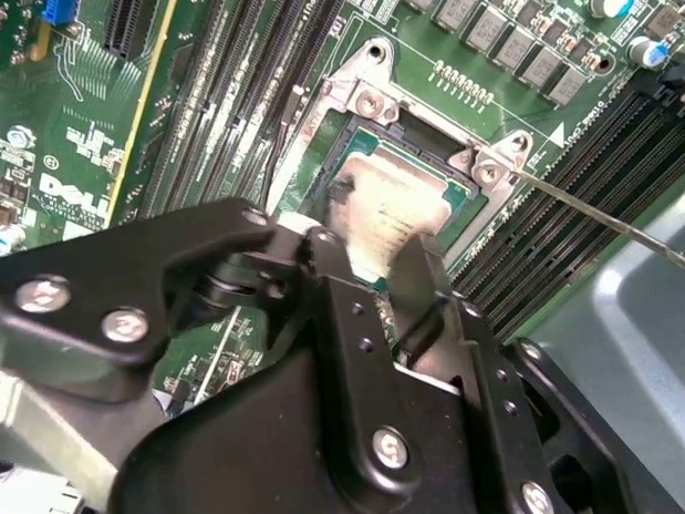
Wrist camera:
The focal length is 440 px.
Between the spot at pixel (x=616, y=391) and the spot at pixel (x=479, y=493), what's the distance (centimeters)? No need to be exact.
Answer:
around 10 centimeters
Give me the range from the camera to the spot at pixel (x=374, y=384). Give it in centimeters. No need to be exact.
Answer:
around 7 centimeters
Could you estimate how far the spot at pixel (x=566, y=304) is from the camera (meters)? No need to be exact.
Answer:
around 0.18 meters
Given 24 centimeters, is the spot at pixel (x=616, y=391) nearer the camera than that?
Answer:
yes
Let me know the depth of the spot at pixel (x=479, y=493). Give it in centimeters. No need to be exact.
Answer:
around 7 centimeters
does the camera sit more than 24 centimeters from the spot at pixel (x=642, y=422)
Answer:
no
